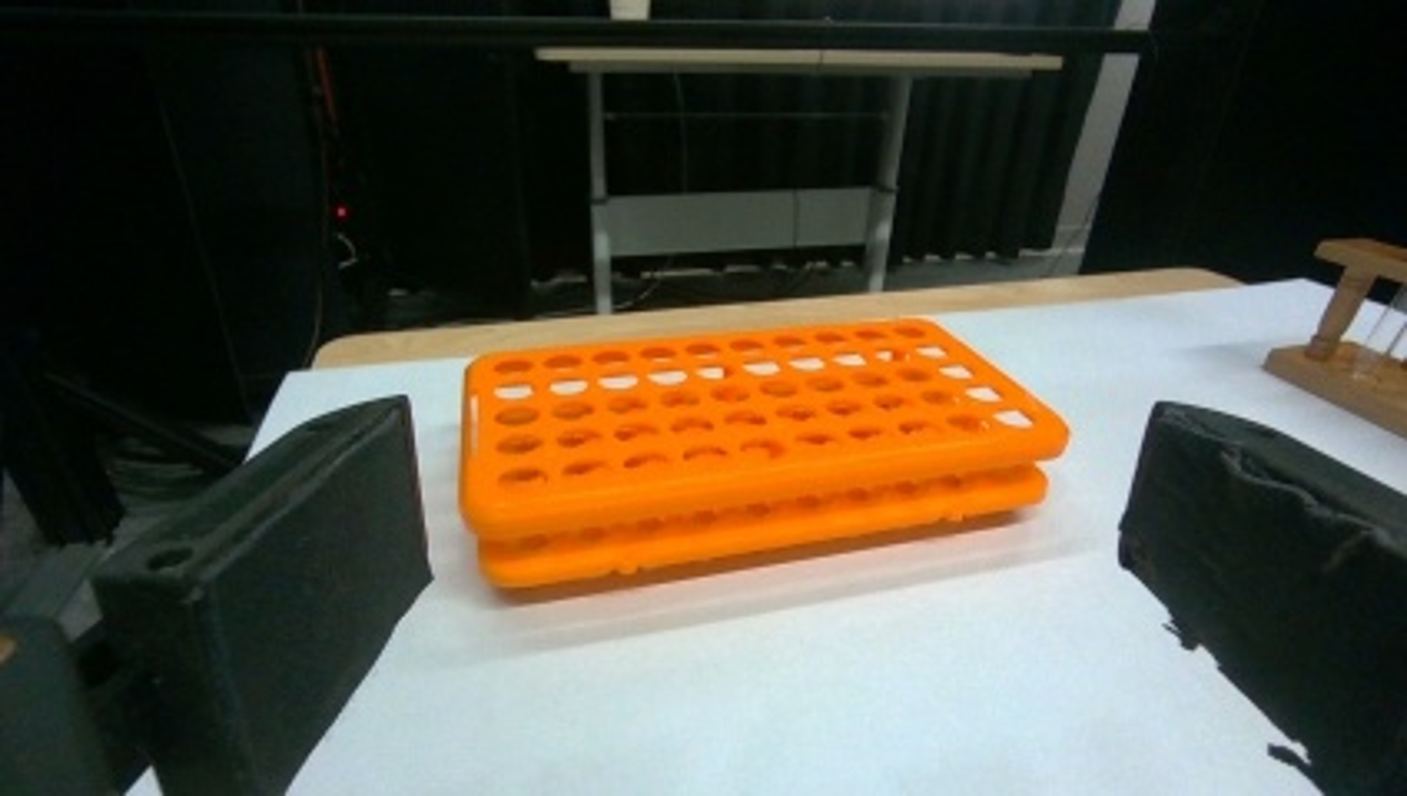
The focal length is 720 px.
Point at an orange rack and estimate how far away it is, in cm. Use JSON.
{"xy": [685, 449], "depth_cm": 27.8}
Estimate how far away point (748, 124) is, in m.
2.031
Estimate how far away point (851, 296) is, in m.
0.608
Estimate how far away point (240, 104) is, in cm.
116.5
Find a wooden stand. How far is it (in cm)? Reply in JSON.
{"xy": [1315, 366], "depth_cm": 43.3}
